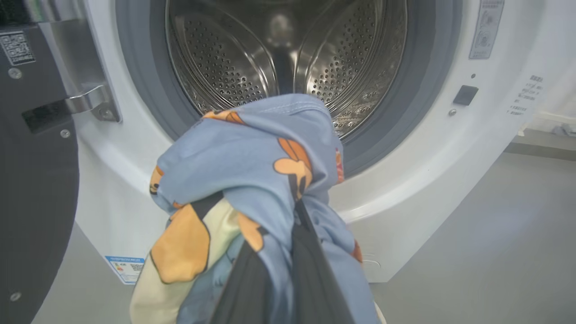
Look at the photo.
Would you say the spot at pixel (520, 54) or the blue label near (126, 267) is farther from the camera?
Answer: The blue label near (126, 267).
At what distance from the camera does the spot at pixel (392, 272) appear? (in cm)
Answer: 48.1 centimeters.
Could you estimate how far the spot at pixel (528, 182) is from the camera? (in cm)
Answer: 95.8 centimeters.
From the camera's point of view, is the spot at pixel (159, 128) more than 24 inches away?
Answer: No.
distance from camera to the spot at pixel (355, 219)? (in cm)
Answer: 34.8 centimeters.
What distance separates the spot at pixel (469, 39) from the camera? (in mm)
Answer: 211 millimeters.
